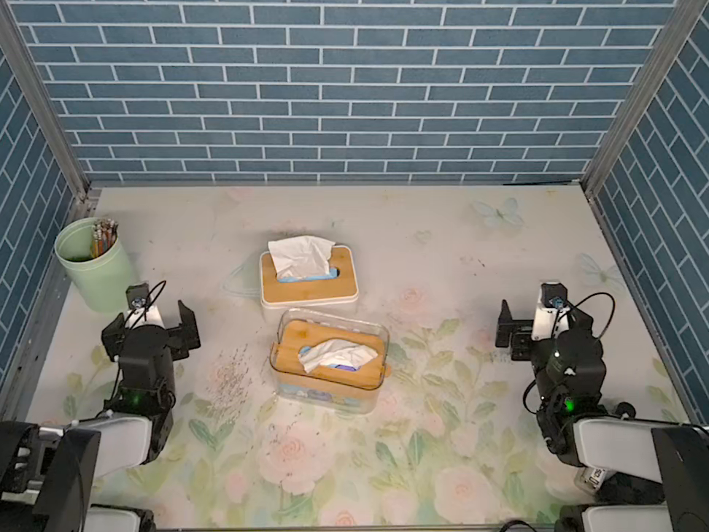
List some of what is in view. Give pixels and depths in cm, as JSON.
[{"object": "pens in cup", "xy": [103, 234], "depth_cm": 90.6}]
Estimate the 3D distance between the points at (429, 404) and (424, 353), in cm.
9.4
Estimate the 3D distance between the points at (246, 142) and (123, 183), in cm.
32.8
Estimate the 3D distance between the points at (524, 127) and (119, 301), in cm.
90.3
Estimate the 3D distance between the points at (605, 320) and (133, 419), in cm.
86.9
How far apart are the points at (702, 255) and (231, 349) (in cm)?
83.5
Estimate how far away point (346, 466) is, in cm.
84.3
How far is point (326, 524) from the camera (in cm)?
79.5
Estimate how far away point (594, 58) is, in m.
1.021
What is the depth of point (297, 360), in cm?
87.4
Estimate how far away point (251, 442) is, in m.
0.863
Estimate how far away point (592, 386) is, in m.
0.690
